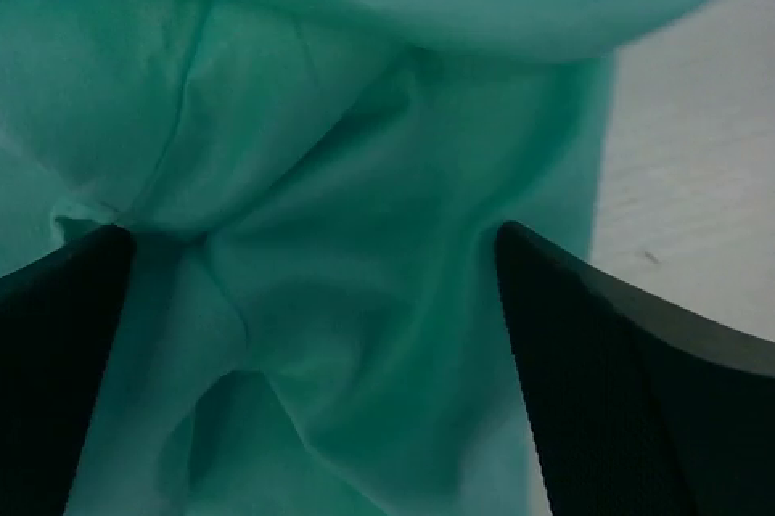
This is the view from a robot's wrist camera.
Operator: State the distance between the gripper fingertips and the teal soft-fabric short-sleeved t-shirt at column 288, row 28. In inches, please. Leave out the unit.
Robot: 2
